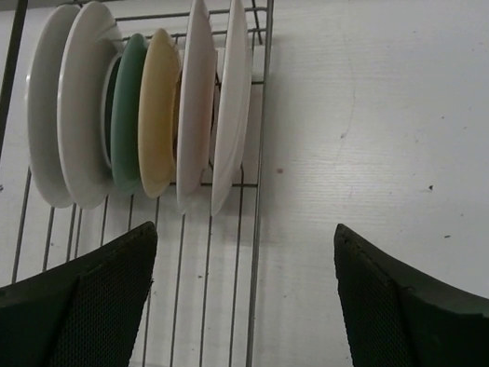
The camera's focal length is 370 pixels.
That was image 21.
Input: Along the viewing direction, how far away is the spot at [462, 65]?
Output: about 0.356 metres
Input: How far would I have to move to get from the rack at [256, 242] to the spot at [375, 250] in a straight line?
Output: about 0.265 metres
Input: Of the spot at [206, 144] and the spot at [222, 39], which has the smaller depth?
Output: the spot at [206, 144]
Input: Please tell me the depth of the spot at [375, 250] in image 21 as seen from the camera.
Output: about 0.110 metres
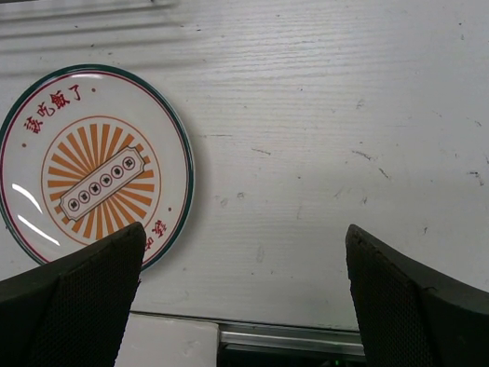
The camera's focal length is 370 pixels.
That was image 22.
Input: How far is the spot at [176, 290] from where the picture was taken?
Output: about 0.315 metres
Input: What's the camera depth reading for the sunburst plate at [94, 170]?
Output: about 0.319 metres
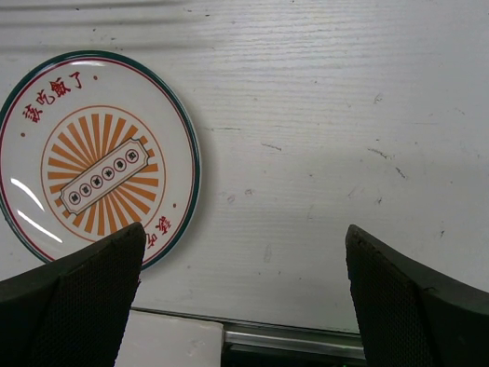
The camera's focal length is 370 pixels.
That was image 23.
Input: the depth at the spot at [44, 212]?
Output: about 0.313 metres
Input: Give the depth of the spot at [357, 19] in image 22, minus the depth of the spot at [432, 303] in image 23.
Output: 0.205 metres
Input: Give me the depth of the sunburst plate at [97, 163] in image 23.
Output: about 0.303 metres
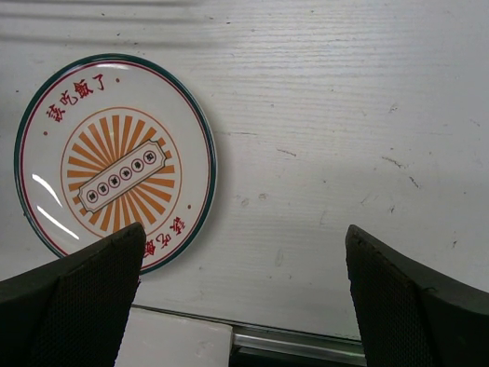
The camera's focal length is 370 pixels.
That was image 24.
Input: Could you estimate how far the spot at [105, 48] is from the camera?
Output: about 0.315 metres
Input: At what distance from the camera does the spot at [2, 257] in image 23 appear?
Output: about 0.338 metres
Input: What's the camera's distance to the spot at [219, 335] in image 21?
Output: about 0.370 metres
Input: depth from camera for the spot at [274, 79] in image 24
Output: about 0.284 metres
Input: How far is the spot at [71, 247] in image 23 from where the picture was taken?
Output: about 0.310 metres
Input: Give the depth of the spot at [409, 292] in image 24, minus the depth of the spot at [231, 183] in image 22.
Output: -0.218 metres
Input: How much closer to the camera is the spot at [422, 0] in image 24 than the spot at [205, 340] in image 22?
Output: 0.050 metres
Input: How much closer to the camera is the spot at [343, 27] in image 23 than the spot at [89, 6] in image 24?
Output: 0.054 metres
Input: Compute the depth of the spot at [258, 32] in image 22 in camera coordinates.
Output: about 0.292 metres
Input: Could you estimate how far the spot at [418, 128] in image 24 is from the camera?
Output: about 0.261 metres
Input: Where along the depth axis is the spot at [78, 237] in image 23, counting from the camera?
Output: about 0.309 metres
